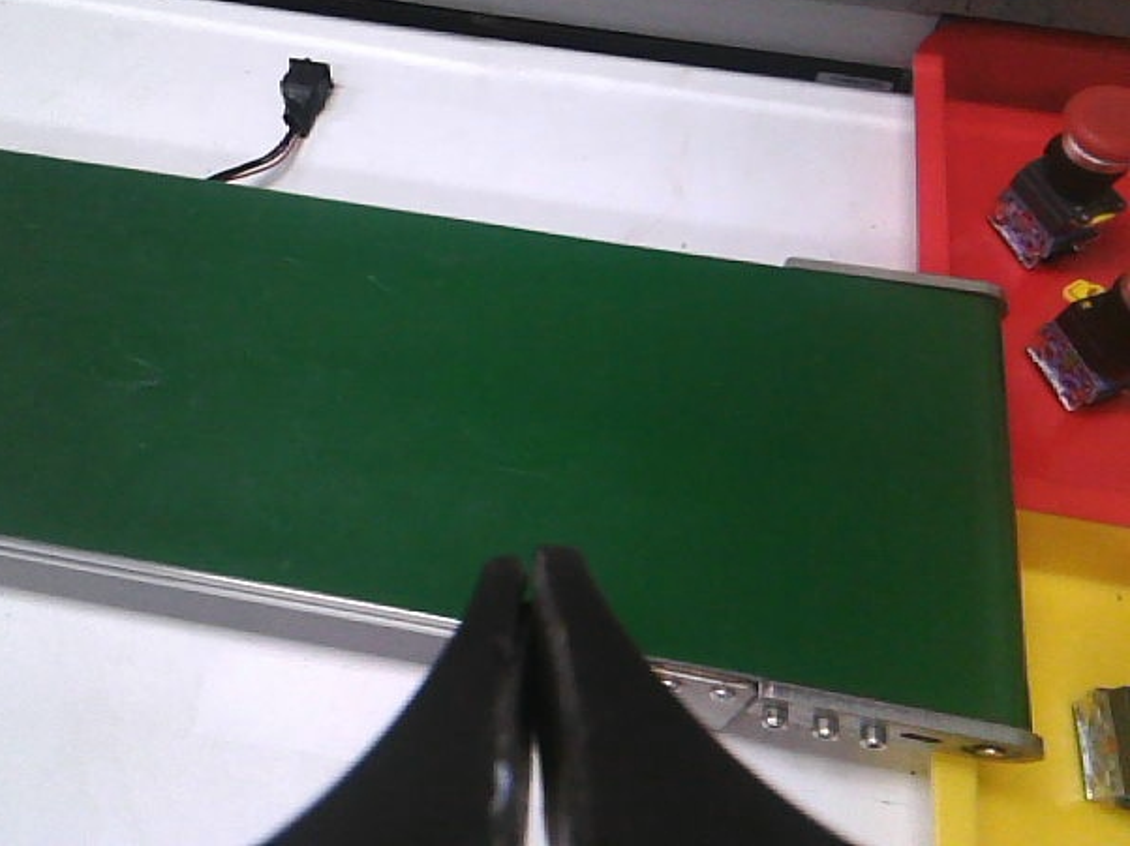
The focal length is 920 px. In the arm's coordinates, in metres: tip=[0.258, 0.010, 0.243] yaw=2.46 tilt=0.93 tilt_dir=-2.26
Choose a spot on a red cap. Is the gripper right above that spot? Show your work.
Red cap: at (1097, 124)
Going straight down, the gripper lands at: (542, 813)
Error right in the image ≈ 0.219 m
Error up in the image ≈ 0.236 m
Image right, in the arm's axes = (cos(yaw), sin(yaw)) = (cos(2.46), sin(2.46)) = (-0.777, 0.630)
Image up, in the arm's axes = (-sin(yaw), cos(yaw)) = (-0.630, -0.777)
Move = error right * image right + error up * image up = 0.219 * (-0.777, 0.630) + 0.236 * (-0.630, -0.777) = (-0.319, -0.045) m
Target = tip + move = (0.258, 0.010) + (-0.319, -0.045) = (-0.061, -0.035) m
Length of the move = sqrt((-0.319)^2 + (-0.045)^2) = 0.322 m
Lined up (within 0.02 m)? 0.322 >= 0.02, so no
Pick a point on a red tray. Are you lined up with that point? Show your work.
Red tray: at (982, 190)
Going straight down, the gripper lands at: (542, 813)
Error right in the image ≈ 0.215 m
Error up in the image ≈ 0.272 m
Image right, in the arm's axes = (cos(yaw), sin(yaw)) = (cos(2.46), sin(2.46)) = (-0.777, 0.630)
Image up, in the arm's axes = (-sin(yaw), cos(yaw)) = (-0.630, -0.777)
Move = error right * image right + error up * image up = 0.215 * (-0.777, 0.630) + 0.272 * (-0.630, -0.777) = (-0.338, -0.076) m
Target = tip + move = (0.258, 0.010) + (-0.338, -0.076) = (-0.080, -0.066) m
Length of the move = sqrt((-0.338)^2 + (-0.076)^2) = 0.346 m
Lined up (within 0.02 m)? 0.346 >= 0.02, so no
